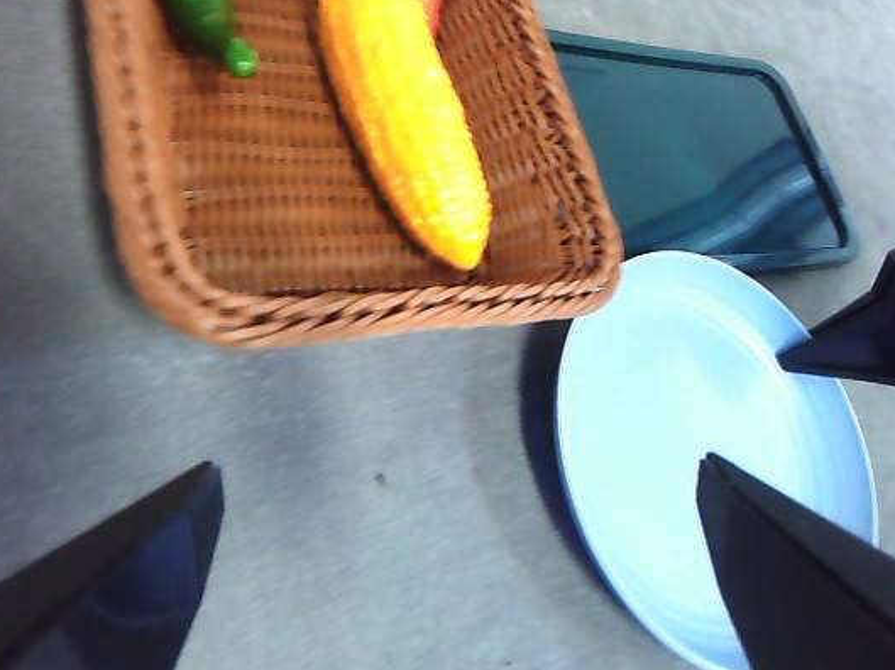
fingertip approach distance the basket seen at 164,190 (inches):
5.2
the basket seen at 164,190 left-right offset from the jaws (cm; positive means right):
-9.4
